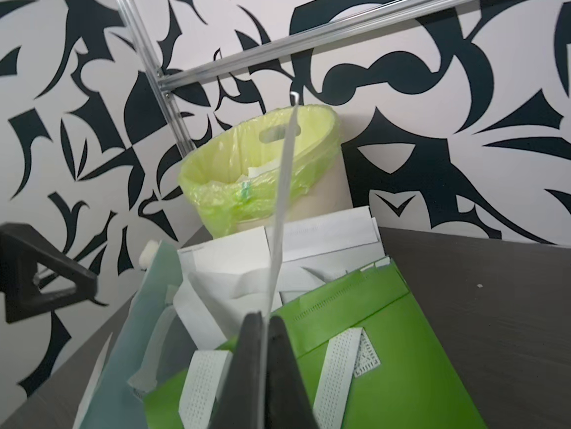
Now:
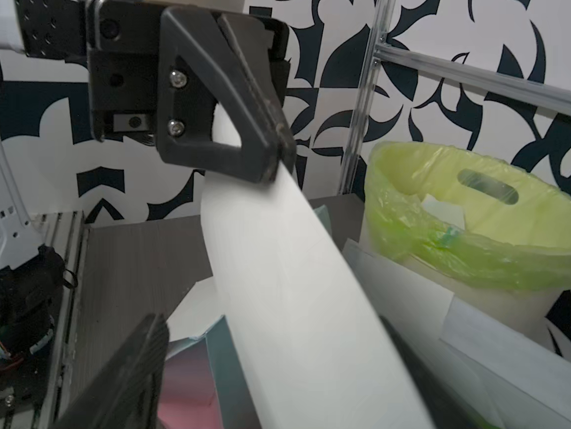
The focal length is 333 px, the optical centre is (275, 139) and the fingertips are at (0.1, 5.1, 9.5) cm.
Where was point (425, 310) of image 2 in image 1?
[249, 253]
